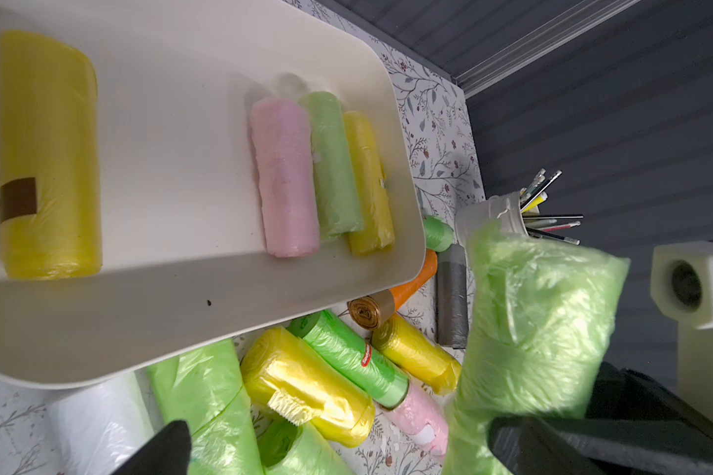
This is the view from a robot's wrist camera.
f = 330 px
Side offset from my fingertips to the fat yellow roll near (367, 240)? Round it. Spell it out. two centimetres right
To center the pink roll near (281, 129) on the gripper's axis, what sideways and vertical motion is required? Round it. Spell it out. six centimetres left, then four centimetres up
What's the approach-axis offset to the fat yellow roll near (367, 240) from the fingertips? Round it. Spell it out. twenty-seven centimetres
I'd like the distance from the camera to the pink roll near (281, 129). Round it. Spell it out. thirty centimetres
